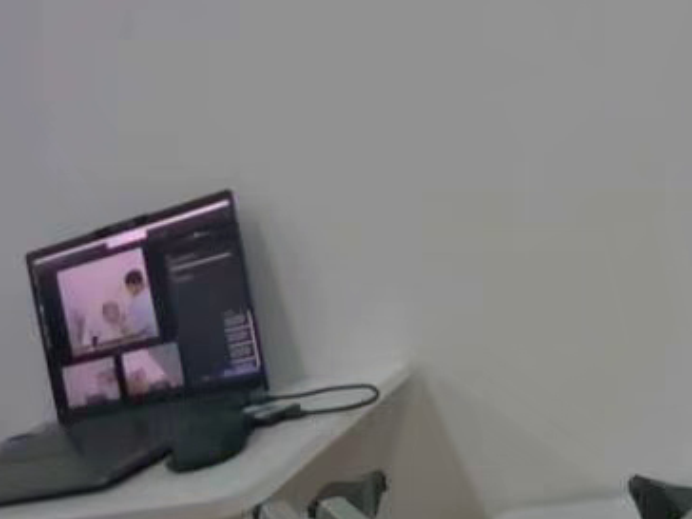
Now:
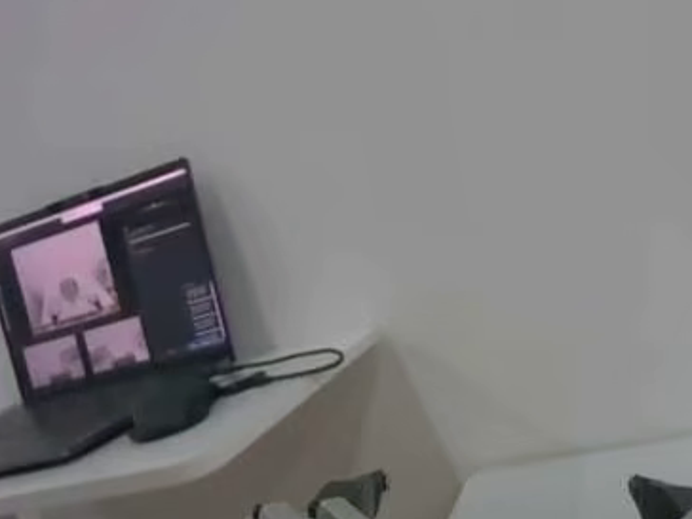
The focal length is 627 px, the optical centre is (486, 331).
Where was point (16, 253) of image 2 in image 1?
[61, 275]
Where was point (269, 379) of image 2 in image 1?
[303, 412]
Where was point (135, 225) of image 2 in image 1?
[178, 253]
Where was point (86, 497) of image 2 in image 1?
out of view
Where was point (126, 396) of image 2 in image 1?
[162, 422]
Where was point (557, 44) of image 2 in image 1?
[601, 91]
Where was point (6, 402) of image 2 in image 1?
[42, 419]
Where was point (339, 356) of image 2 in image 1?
[374, 392]
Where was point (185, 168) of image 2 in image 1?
[229, 199]
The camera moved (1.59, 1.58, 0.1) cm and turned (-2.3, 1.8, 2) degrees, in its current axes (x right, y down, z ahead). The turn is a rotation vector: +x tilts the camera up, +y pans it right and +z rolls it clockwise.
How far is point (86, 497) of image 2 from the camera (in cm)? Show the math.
Same point in image 1: out of view, so can't triangulate
Depth by eye ≈ 47.9 cm
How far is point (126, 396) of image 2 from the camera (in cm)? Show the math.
Same point in image 1: (162, 422)
Lens distortion: small
Corrected for the turn = (162, 422) rotated by (2.3, -1.8, -2) degrees = (141, 409)
Shift in x = 141 − 126 = 15 px
Pixels from centre = 141 − 486 = -345 px
Depth = (focal length × move right − pixels from centre × move ahead) ÷ shift = (627 × 1.59 − (-345) × 0.1) ÷ 15 = (996.93 − (-34.5)) ÷ 15 = 1031.43 ÷ 15 = 68.8 cm
